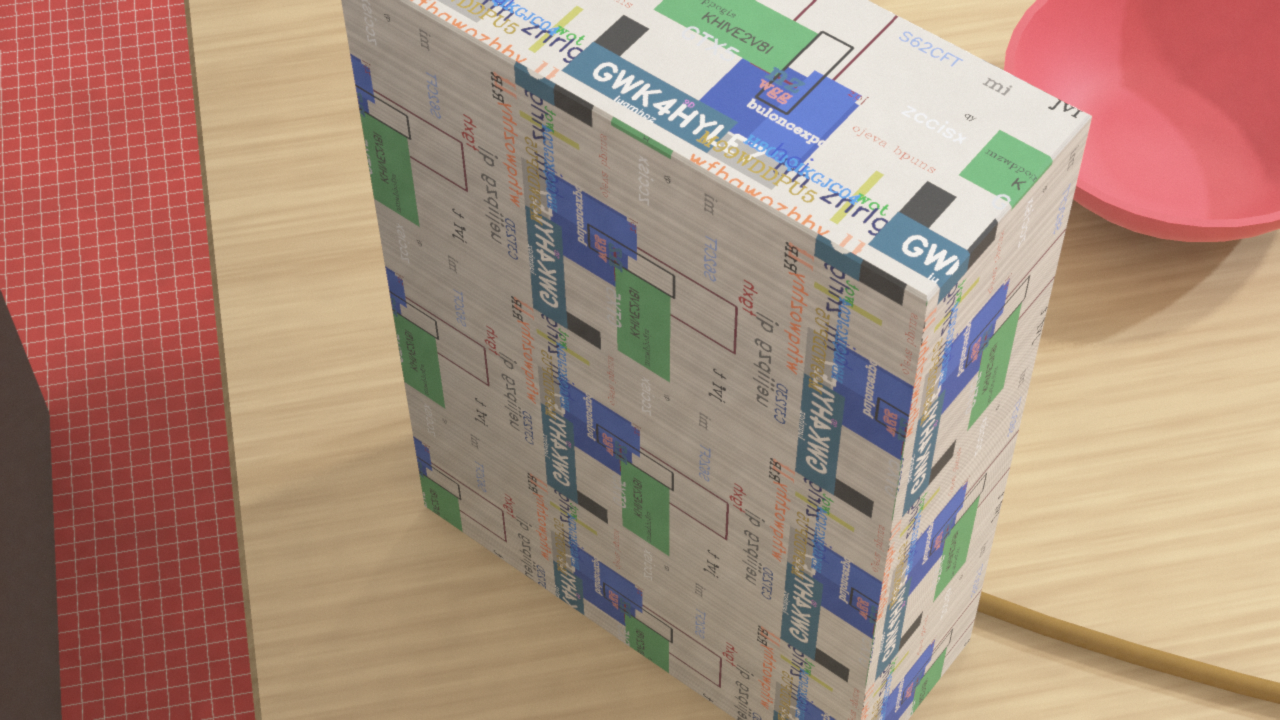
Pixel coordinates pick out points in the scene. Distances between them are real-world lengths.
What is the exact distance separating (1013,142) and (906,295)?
0.144ft

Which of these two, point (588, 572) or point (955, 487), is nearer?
point (955, 487)

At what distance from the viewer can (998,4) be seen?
29.76 inches

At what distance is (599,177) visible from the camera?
0.45 m

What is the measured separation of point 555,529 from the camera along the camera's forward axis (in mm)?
583

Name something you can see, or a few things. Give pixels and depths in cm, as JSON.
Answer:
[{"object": "bowl", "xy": [1166, 108], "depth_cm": 72.0}]

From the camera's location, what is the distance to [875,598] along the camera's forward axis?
49.4 cm

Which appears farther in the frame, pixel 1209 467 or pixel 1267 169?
pixel 1267 169

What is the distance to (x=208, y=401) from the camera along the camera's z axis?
1.49 m

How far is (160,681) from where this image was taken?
1.36 m

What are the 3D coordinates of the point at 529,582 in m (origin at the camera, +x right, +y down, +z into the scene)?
(-0.032, 0.064, 0.618)

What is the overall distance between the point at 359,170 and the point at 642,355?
0.822 feet

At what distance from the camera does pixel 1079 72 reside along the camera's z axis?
72.2cm

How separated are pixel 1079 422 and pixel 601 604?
16.0 centimetres

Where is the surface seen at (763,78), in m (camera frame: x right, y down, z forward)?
(0.025, -0.057, 0.438)

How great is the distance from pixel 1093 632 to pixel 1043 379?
91 millimetres

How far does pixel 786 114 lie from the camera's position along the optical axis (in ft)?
1.42

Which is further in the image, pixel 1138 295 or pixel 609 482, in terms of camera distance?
pixel 1138 295
